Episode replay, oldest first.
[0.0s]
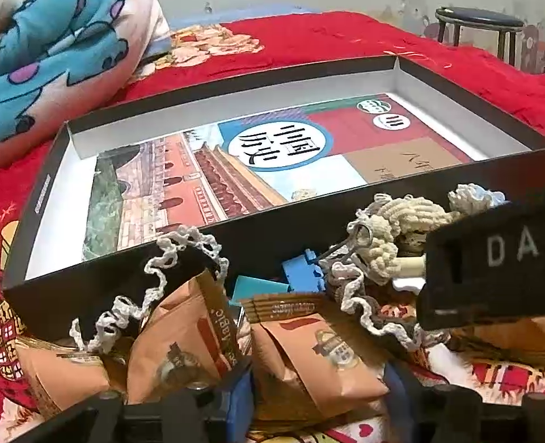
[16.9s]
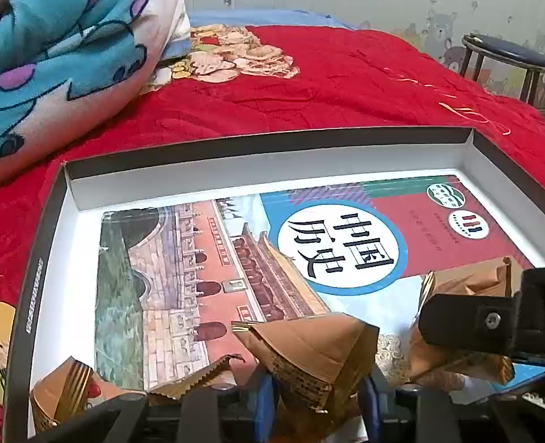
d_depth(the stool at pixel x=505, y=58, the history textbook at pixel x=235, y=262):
808 mm.
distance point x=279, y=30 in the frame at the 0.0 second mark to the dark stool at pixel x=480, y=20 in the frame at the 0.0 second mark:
788 mm.
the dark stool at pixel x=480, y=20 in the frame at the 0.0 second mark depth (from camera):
1081 mm.
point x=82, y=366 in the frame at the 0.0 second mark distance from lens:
138 mm.
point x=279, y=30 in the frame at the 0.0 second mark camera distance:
681 mm.
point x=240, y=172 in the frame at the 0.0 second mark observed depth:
286 mm.
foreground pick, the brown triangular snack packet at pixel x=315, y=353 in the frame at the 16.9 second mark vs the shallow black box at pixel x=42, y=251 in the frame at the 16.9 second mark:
The brown triangular snack packet.
